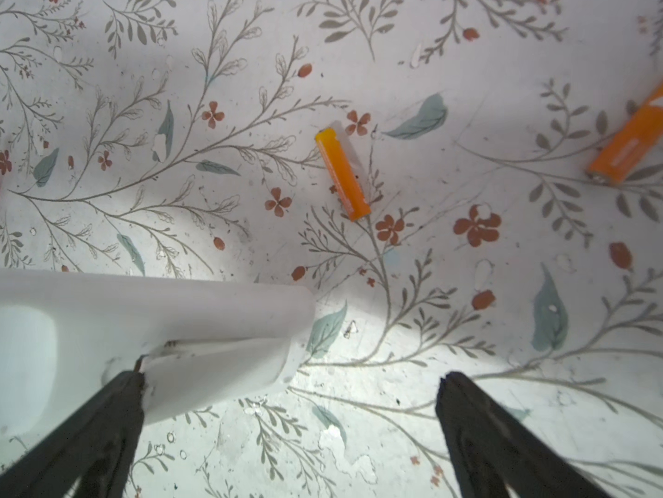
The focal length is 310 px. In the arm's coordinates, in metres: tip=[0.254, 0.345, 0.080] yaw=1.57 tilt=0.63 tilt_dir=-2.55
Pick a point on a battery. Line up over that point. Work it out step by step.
Battery: at (634, 135)
Going straight down, the gripper lands at: (338, 326)
Offset right in the image ≈ 0.109 m
Offset up in the image ≈ 0.075 m
Image right, in the arm's axes = (cos(yaw), sin(yaw)) = (cos(1.57), sin(1.57)) = (0.001, 1.000)
Image up, in the arm's axes = (-sin(yaw), cos(yaw)) = (-1.000, 0.001)
Move = offset right × image right + offset up × image up = 0.109 × (0.001, 1.000) + 0.075 × (-1.000, 0.001) = (-0.075, 0.109) m
Goal = tip + move = (0.254, 0.345) + (-0.075, 0.109) = (0.179, 0.454) m
Length of the move = √((-0.075)² + 0.109²) = 0.132 m
Lined up before moving (within 0.02 m)? 0.132 ≥ 0.02, so no
